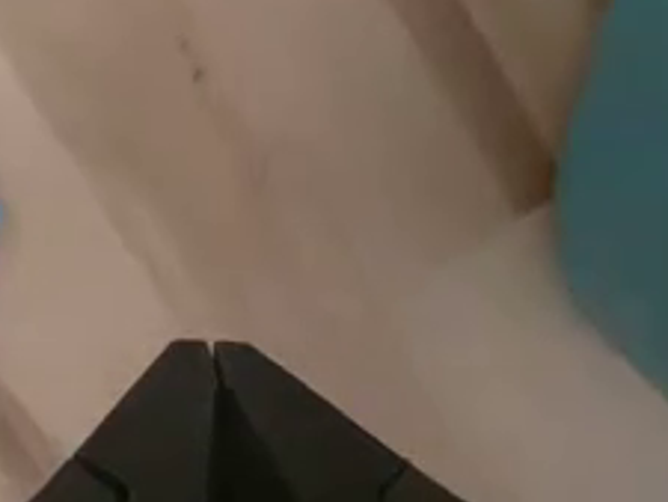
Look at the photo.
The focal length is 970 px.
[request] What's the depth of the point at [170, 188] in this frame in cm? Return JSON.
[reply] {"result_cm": 21.7}
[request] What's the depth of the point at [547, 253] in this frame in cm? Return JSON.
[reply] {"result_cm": 23.9}
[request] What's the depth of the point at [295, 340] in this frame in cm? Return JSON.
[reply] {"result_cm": 23.0}
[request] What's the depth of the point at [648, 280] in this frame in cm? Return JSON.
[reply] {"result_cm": 18.0}
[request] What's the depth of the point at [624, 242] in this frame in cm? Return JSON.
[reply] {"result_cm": 18.8}
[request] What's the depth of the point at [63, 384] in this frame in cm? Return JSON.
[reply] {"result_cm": 21.9}
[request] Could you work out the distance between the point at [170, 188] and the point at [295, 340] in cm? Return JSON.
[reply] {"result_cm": 4.6}
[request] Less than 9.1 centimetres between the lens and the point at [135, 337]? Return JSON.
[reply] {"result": false}
